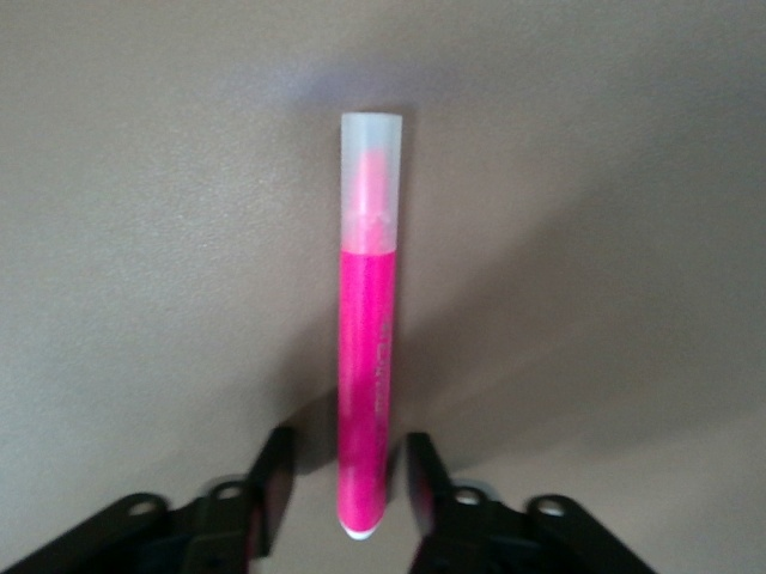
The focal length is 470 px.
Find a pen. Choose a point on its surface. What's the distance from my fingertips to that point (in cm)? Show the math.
Where the fingertips would meet: pixel (355, 457), depth: about 16.4 cm
Pen: pixel (365, 359), depth: about 13.1 cm
Ahead = object depth - fingertip depth = 13.1 - 16.4 = -3.3 cm
Right of the fingertips: about 0.5 cm
Down from the fingertips: about -4.0 cm
Total distance = sqrt(ahead^2 + right^2 + down^2) = sqrt((-3.3)^2 + 0.5^2 + (-4.0)^2) = 5.2 cm
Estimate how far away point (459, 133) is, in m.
0.125
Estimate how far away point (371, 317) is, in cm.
12.8
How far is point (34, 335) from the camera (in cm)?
15.0
